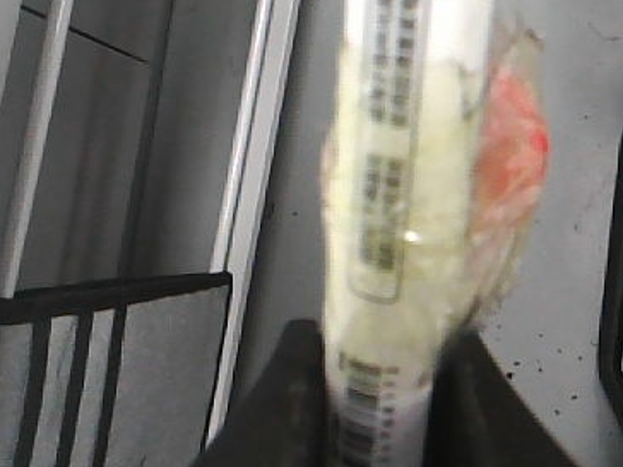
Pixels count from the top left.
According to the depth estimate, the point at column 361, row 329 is 9.3 cm from the camera.
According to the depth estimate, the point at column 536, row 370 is 101.3 cm from the camera.
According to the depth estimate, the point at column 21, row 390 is 40.9 cm from the camera.
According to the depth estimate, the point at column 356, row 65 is 8.1 cm from the camera.
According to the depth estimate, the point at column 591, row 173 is 99.4 cm from the camera.
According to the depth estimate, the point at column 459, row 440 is 8.9 cm from the camera.
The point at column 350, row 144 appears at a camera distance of 8.5 cm.
